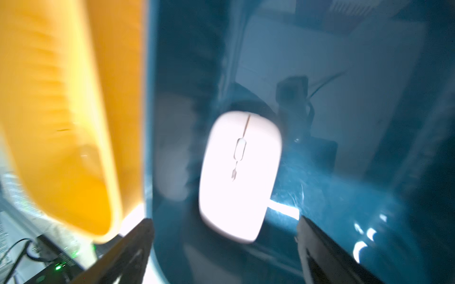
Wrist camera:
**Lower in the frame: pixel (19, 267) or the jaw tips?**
pixel (19, 267)

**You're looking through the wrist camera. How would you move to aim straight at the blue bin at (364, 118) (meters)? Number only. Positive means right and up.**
0.093, 0.052

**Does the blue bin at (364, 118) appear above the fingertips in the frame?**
yes

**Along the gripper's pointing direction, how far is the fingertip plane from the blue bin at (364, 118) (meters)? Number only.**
0.040

